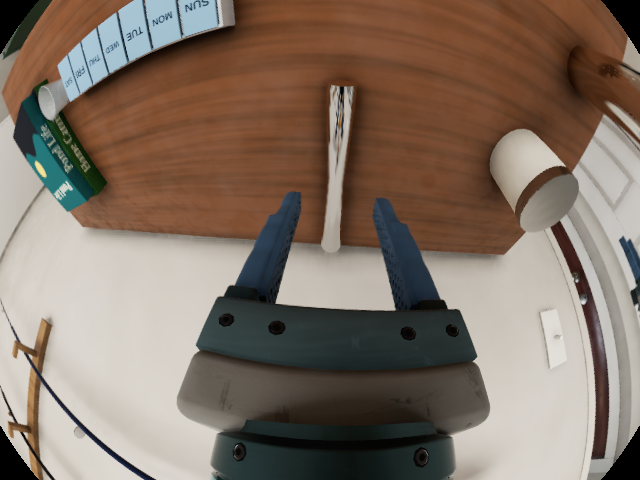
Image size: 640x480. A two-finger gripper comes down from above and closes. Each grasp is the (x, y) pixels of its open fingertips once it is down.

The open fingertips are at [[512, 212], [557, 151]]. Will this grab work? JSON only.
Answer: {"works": true}

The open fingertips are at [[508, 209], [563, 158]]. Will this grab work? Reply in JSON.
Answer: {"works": true}

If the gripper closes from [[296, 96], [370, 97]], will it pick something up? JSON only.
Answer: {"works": false, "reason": "off_balance"}

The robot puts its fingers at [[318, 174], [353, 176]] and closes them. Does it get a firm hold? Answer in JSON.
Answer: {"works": true}

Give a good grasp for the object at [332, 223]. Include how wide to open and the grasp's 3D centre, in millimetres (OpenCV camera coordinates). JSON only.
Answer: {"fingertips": [[317, 180], [354, 182]], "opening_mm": 40, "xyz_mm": [17, -63, 234]}

